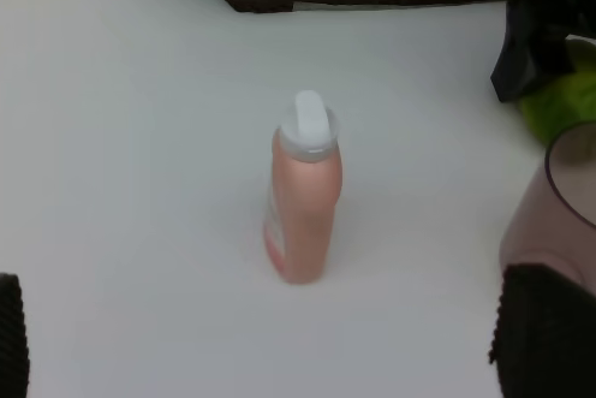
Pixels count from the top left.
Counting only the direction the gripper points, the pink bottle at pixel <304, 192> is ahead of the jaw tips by 0.197 meters.
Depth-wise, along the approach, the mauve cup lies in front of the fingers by 0.185 meters.
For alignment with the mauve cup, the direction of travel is right.
